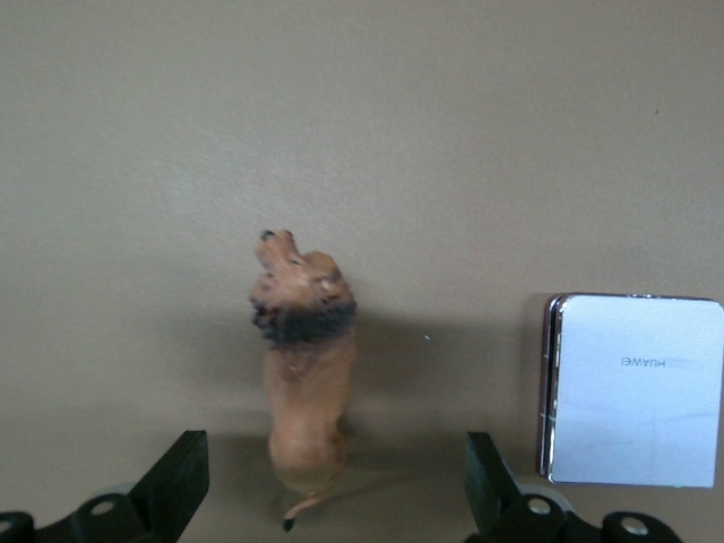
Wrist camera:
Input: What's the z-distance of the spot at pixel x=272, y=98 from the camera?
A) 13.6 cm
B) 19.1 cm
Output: B)
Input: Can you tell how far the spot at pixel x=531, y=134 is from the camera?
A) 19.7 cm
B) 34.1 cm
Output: A)
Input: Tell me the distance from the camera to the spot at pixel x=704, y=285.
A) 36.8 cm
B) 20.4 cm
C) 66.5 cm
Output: B)
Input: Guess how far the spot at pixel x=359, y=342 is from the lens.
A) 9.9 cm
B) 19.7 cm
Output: B)
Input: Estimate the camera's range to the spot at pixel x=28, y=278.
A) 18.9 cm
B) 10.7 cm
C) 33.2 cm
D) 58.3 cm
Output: A)
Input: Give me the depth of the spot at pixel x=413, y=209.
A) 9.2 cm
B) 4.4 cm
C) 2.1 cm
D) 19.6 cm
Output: D)
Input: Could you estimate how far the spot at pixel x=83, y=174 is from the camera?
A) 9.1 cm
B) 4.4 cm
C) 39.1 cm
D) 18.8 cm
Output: D)
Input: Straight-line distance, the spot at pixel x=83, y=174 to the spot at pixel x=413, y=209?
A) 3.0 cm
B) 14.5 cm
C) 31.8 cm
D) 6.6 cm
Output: B)
